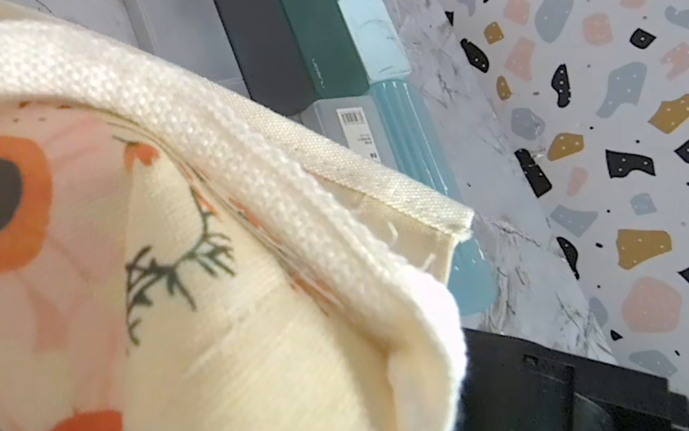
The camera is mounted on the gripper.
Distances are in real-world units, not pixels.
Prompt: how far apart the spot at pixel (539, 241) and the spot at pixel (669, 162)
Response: ~143 mm

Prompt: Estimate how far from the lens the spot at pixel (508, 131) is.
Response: ~831 mm

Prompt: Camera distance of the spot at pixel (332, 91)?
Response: ~558 mm

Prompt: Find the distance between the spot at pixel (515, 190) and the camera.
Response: ~750 mm

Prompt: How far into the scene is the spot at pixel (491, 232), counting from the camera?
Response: ~697 mm

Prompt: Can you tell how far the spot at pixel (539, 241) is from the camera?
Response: ~750 mm

